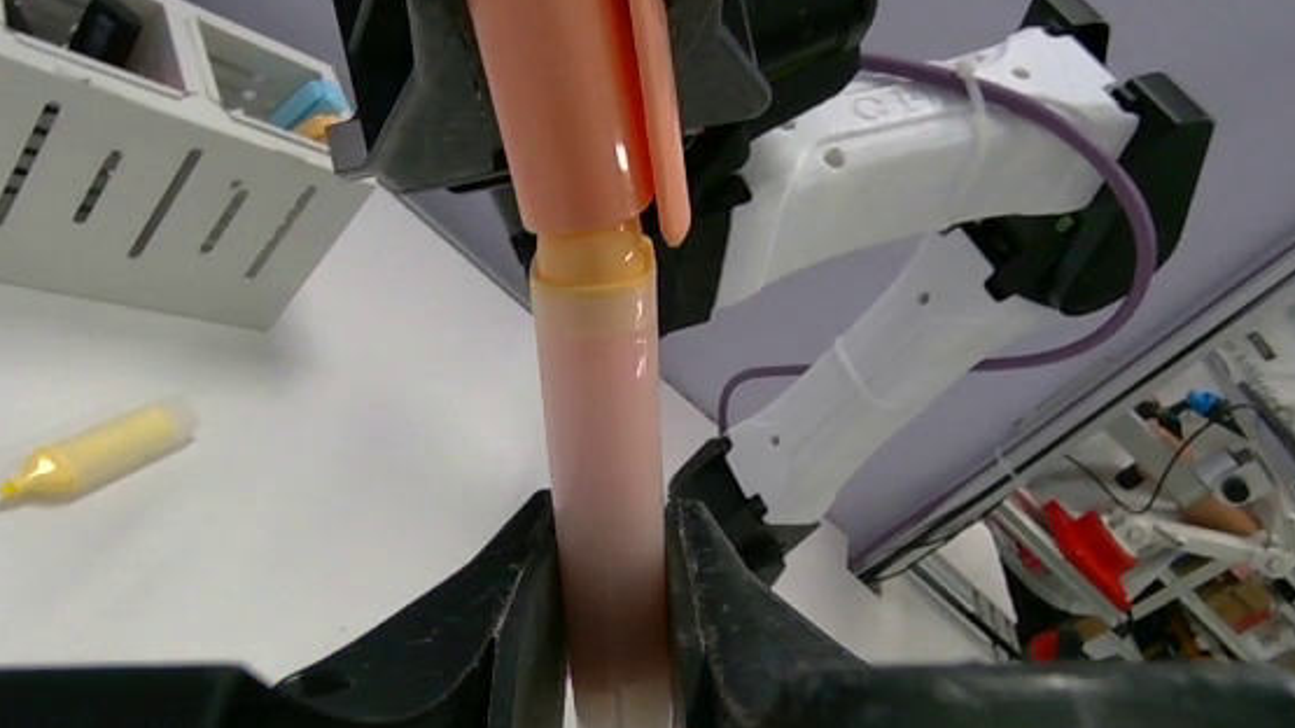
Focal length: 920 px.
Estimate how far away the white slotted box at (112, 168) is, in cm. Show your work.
True span ≈ 16.1 cm
Opposite edges: (59, 290), (185, 4)
Span in the image = √((185 − 59)² + (290 − 4)²) = 313 px
Distance = focal length × true span ÷ span in the image = 920 × 16.1 ÷ 313 = 47.3 cm
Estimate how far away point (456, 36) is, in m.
0.10
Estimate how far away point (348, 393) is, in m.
0.58
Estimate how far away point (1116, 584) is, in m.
1.45
